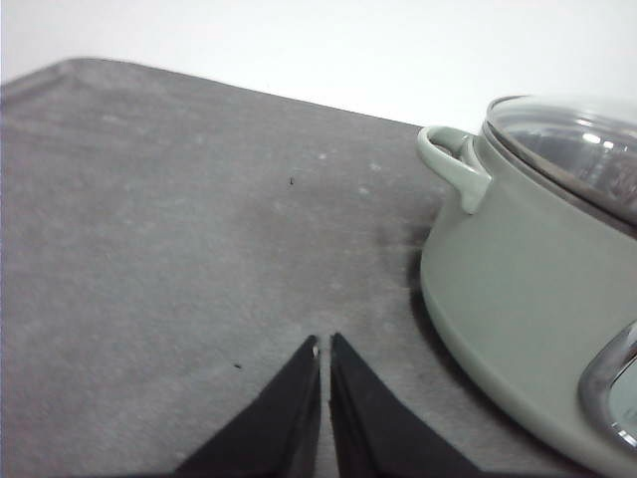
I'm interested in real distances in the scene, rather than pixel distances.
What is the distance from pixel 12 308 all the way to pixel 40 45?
585 mm

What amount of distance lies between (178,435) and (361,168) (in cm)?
38.1

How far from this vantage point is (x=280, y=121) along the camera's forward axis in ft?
2.000

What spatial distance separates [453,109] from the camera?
72.3cm

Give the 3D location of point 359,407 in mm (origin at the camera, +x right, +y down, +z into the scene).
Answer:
(5, 28, 76)

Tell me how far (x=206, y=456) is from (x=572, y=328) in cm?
19.6

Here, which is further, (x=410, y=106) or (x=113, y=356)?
(x=410, y=106)

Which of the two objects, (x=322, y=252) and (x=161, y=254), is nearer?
(x=161, y=254)

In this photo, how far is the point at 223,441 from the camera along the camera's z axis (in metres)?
0.064

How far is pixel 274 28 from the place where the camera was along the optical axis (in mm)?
660

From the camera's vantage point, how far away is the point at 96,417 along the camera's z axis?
0.215 meters

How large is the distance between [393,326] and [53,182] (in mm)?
298

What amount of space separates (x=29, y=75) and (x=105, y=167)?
10.50 inches

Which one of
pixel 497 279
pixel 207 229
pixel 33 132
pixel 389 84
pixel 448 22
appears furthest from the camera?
pixel 389 84

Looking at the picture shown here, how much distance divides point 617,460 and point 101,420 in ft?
0.808

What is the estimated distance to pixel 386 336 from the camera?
0.304 meters

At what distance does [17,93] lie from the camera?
1.669 ft

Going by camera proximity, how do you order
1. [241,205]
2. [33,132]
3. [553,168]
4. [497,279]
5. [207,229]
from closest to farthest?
[553,168] < [497,279] < [207,229] < [241,205] < [33,132]

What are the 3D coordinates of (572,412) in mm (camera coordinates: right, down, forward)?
(116, 84, 219)

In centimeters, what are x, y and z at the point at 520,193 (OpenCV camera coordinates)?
(9.4, -2.2, 22.6)

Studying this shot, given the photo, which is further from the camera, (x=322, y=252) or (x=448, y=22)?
(x=448, y=22)

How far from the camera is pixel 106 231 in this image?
334 millimetres

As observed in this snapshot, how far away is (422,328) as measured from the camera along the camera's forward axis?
0.319 meters
